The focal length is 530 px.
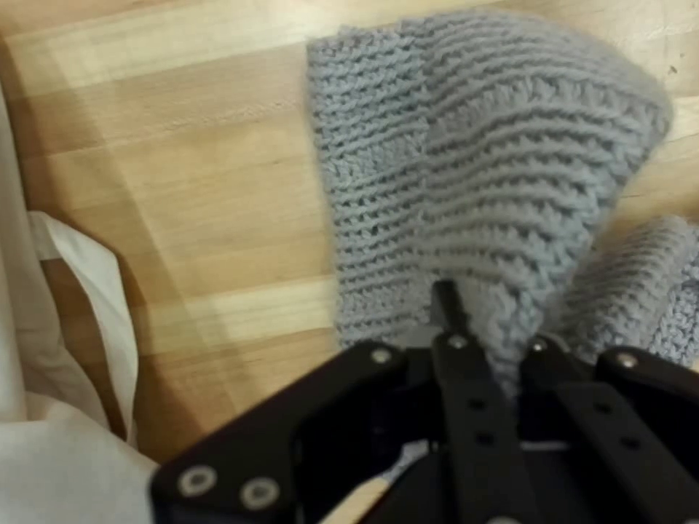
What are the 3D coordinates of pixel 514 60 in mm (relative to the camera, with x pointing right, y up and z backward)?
(51, 62, -163)

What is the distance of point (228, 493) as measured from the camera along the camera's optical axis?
0.082m

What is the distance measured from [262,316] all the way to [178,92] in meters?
0.112

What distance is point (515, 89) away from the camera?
0.511ft

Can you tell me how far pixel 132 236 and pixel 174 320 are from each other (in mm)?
47

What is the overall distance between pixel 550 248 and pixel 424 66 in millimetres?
106

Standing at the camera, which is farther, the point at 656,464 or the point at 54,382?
the point at 54,382

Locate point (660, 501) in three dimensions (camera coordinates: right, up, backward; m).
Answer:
(0.042, -0.033, -0.071)

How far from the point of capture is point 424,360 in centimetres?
12.7

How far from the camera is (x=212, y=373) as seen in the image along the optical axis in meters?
0.281

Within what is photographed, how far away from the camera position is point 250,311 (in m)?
0.271

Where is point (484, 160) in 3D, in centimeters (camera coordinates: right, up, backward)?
(4.1, 3.1, -16.1)

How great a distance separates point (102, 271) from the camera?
25.9cm

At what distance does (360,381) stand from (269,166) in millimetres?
163

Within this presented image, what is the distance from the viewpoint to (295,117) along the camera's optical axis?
0.244m

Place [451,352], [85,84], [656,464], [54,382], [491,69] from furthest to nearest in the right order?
1. [54,382]
2. [85,84]
3. [491,69]
4. [451,352]
5. [656,464]

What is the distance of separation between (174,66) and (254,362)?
14.7 cm

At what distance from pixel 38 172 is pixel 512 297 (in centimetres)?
23.3

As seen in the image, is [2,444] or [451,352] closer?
[451,352]

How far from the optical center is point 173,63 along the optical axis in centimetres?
24.2

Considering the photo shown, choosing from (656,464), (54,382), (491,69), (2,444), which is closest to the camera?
(656,464)

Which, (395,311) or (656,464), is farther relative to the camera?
(395,311)

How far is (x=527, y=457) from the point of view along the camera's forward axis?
0.091m
